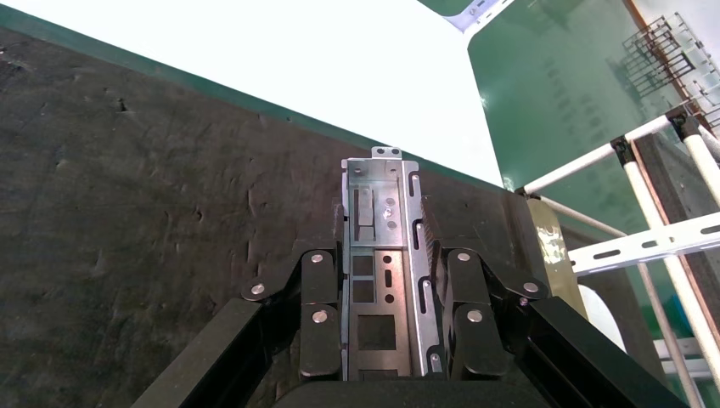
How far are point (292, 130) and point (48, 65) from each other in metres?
0.103

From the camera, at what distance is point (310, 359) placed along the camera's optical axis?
82 millimetres

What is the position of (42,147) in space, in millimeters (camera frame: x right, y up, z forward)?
(-113, 22, 129)

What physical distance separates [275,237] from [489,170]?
43.1cm

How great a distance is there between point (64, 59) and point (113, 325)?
0.109 m

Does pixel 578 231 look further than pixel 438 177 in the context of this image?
Yes

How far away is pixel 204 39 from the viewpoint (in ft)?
1.090

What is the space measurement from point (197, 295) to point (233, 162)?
0.063 metres

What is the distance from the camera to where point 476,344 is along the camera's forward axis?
8.6cm

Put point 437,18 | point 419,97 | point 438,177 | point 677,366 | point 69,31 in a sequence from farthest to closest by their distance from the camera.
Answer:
1. point 677,366
2. point 437,18
3. point 419,97
4. point 438,177
5. point 69,31

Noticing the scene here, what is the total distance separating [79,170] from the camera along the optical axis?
133mm

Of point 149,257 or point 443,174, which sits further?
point 443,174

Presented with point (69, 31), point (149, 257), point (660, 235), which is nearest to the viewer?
point (149, 257)

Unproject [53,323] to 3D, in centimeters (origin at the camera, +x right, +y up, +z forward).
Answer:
(-9.4, -3.5, 11.2)

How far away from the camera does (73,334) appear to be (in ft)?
0.371

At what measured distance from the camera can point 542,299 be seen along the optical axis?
4.08 inches

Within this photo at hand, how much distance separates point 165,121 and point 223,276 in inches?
2.86

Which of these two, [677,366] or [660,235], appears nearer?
[660,235]

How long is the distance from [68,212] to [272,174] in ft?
0.264

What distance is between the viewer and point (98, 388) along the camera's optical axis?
11.1 centimetres

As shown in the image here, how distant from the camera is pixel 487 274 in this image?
118 millimetres

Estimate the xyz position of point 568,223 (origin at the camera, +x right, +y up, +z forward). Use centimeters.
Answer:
(66.7, -5.0, 118.1)

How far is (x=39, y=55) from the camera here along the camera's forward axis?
14.3 cm
